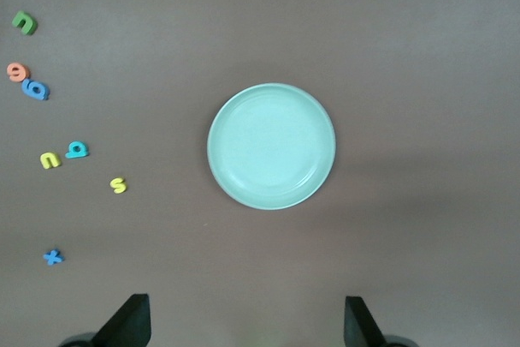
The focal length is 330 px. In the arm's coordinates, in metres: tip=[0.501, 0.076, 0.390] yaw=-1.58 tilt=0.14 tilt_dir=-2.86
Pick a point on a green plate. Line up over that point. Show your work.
Green plate: at (270, 146)
Going straight down, the gripper lands at: (253, 159)
Offset right in the picture ≈ 0.028 m
Offset up in the picture ≈ 0.022 m
Picture right, in the arm's axes = (cos(yaw), sin(yaw)) = (cos(-1.58), sin(-1.58)) = (-0.009, -1.000)
Picture up, in the arm's axes = (-sin(yaw), cos(yaw)) = (1.000, -0.009)
Move = offset right × picture right + offset up × picture up = 0.028 × (-0.009, -1.000) + 0.022 × (1.000, -0.009) = (0.022, -0.028) m
New position = tip + move = (0.501, 0.076) + (0.022, -0.028) = (0.523, 0.048) m
Length of the move = √(0.022² + (-0.028)²) = 0.036 m
Lined up already (within 0.02 m)? 0.036 ≥ 0.02, so no
